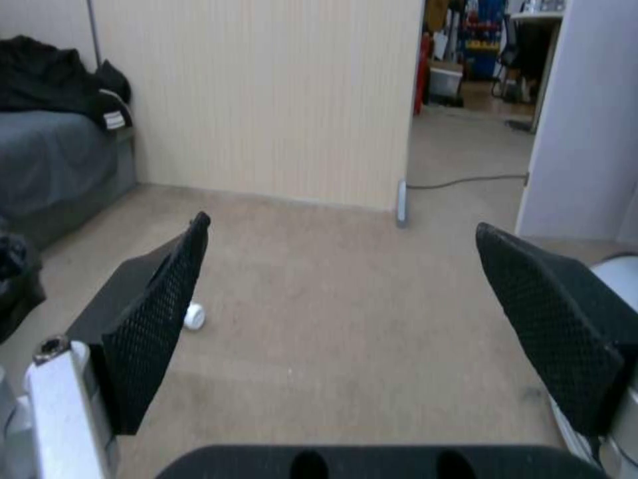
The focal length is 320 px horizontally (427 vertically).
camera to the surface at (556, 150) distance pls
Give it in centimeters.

113.0 cm

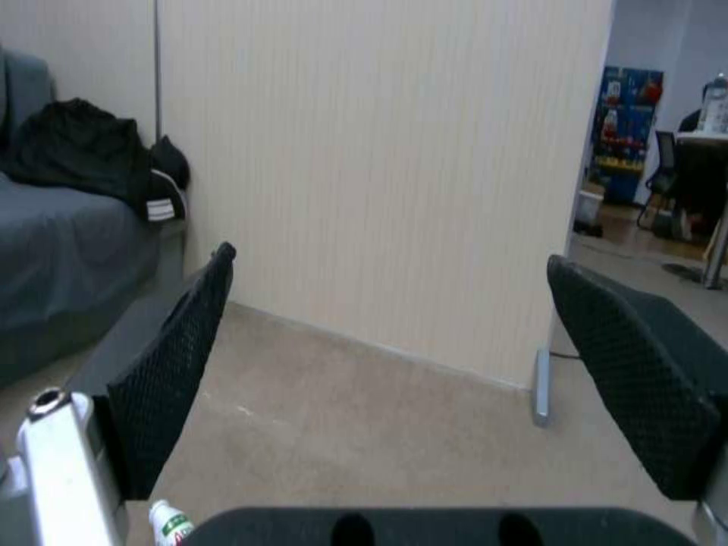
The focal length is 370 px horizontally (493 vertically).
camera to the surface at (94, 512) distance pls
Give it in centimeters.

5.5 cm

